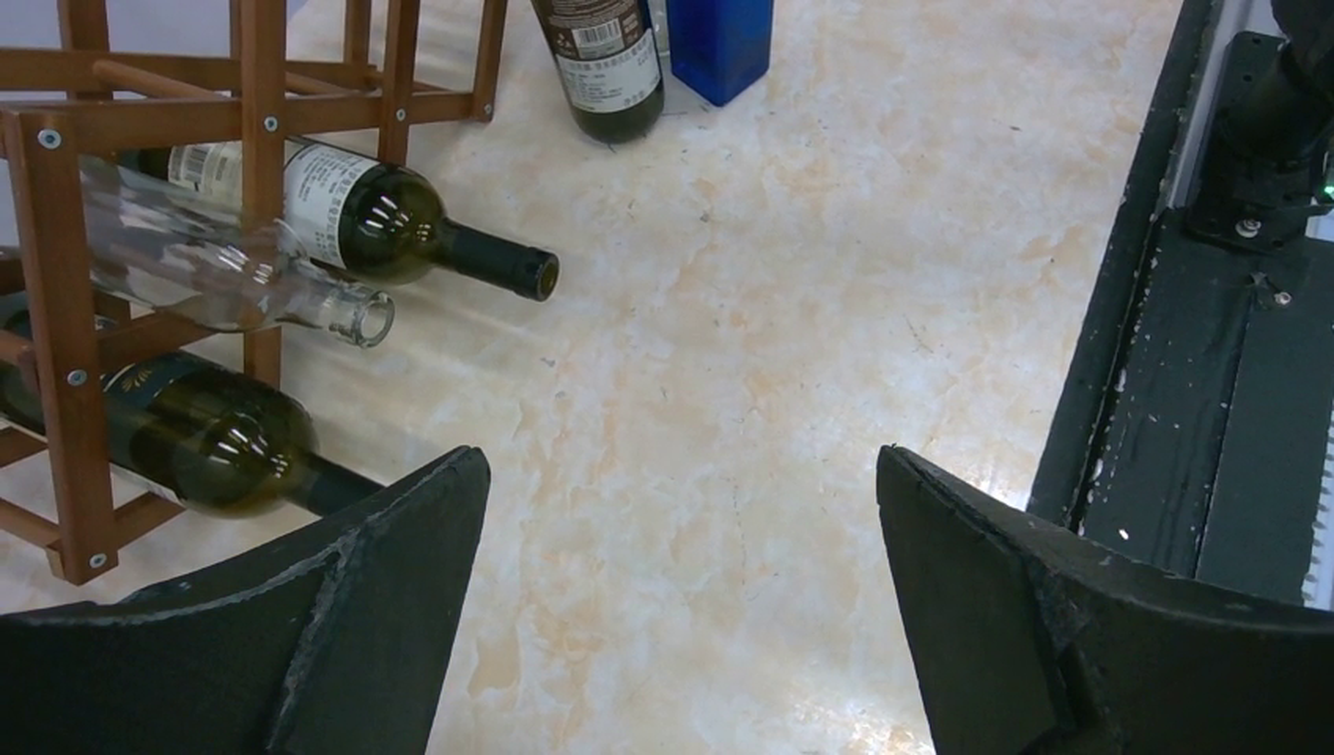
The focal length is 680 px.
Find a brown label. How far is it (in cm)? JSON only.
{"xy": [576, 38], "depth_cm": 42.8}
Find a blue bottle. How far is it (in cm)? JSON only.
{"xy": [719, 30], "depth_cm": 47.8}
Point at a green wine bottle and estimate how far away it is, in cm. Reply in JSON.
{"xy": [210, 436], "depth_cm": 34.2}
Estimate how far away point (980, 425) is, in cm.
42.5
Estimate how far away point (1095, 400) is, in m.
0.427
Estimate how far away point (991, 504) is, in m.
0.109
